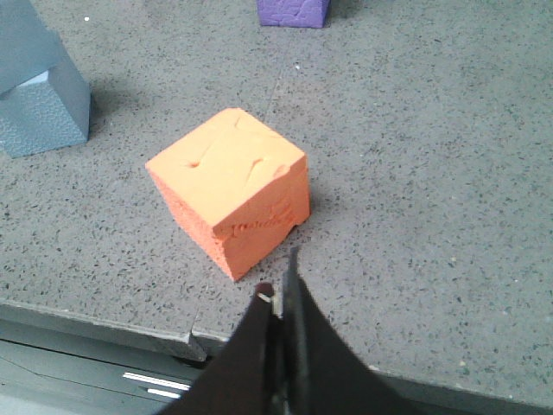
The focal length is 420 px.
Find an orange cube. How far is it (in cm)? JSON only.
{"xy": [231, 181], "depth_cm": 21.2}
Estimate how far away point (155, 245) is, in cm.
26.5
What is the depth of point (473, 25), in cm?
36.5
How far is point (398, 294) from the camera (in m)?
0.23
